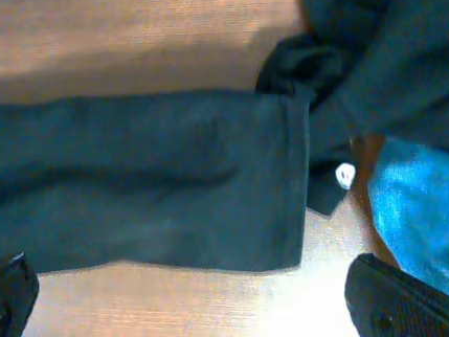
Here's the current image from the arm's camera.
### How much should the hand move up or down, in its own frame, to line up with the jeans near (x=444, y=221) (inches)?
down 2.4 inches

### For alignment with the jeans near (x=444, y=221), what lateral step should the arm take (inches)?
right 6.4 inches

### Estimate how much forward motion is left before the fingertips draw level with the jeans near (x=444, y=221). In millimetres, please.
106 millimetres

